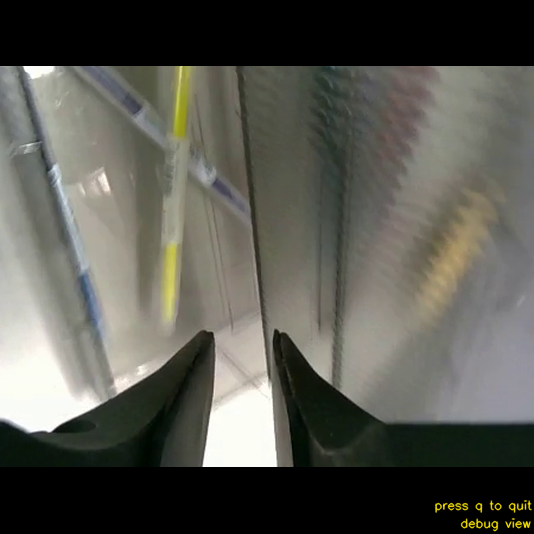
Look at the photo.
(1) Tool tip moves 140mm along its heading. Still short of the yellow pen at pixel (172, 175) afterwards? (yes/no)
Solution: no
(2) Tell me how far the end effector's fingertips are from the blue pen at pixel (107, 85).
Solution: 119mm
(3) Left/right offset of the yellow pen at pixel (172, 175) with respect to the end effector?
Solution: 37mm to the left
